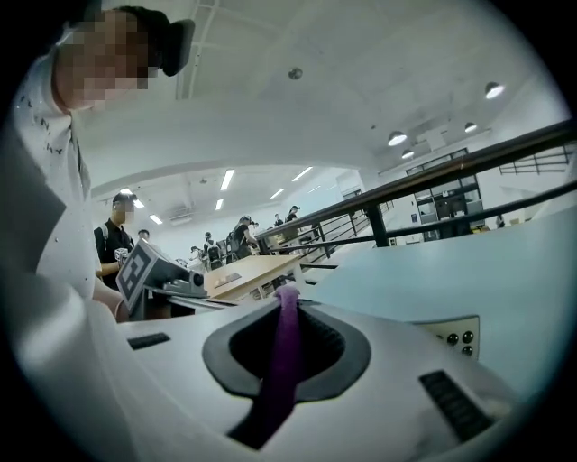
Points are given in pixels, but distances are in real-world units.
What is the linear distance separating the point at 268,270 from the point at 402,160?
267.65 inches

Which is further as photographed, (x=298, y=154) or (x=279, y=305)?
(x=298, y=154)

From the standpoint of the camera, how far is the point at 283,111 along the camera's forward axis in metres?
2.242

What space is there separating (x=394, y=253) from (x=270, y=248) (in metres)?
1.520

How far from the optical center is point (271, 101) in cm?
209.5

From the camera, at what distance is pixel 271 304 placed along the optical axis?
0.290ft

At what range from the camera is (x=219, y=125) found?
1622 millimetres

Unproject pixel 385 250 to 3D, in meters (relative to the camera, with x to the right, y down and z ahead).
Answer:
(0.407, 0.094, 0.505)

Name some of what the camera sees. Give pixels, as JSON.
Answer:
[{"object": "purple strip", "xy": [279, 361]}]

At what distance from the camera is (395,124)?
9.185 feet

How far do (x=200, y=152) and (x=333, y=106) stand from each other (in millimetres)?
2875

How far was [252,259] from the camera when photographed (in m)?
1.486

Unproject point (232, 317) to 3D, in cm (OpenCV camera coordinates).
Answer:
(-3.2, 5.0, 6.6)

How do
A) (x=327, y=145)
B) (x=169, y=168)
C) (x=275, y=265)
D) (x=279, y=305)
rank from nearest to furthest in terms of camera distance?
1. (x=279, y=305)
2. (x=275, y=265)
3. (x=169, y=168)
4. (x=327, y=145)

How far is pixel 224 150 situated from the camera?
1681mm

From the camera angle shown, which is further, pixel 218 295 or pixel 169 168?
pixel 169 168

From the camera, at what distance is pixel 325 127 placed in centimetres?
288.0

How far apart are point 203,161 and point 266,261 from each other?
5.014ft
